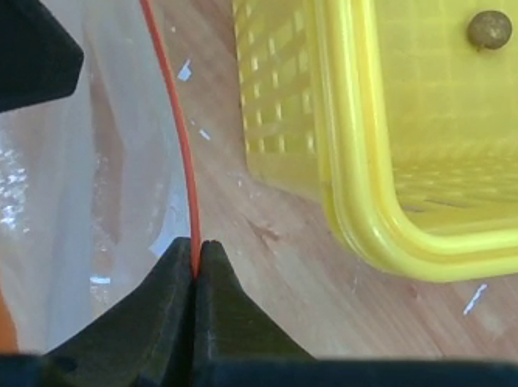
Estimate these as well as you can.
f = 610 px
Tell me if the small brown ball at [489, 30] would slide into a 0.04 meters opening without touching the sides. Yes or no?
yes

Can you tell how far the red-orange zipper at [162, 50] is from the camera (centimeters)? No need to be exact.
about 38 centimeters

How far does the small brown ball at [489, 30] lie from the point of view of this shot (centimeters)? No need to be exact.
about 40 centimeters

